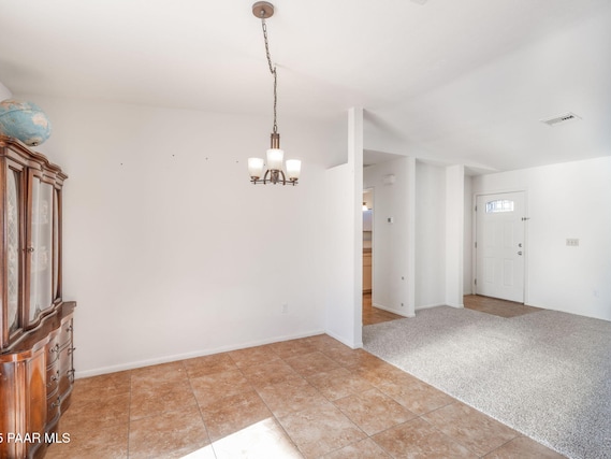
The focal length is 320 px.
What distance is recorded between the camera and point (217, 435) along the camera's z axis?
2.26 meters

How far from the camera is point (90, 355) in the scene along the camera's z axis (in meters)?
3.23

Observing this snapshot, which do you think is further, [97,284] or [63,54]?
[97,284]

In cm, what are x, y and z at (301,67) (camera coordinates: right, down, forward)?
(-4, -141, 278)

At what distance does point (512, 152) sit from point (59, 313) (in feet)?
20.3

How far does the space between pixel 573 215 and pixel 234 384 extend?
5813mm

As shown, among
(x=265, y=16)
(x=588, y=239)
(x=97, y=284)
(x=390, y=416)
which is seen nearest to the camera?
(x=265, y=16)

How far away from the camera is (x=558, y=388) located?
2.84 metres

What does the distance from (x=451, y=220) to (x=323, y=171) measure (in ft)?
9.66

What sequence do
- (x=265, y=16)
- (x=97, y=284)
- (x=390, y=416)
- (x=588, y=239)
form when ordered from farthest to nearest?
(x=588, y=239), (x=97, y=284), (x=390, y=416), (x=265, y=16)

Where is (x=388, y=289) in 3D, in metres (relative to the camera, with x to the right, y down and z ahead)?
(1.44, 1.04, 5.52)

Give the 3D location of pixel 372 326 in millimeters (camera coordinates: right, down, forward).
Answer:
(968, 1404, 4624)

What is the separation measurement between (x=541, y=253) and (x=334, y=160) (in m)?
4.21

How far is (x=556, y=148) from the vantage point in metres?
4.78

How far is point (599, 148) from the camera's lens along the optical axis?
4.58m

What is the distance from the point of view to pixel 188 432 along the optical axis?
230cm

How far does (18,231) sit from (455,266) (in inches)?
232

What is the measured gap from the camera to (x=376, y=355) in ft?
11.8

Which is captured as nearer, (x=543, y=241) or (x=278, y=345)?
(x=278, y=345)

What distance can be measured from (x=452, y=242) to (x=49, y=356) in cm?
576

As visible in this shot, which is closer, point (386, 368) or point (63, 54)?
point (63, 54)

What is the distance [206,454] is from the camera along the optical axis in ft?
6.81

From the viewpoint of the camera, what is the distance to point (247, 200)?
12.7 ft
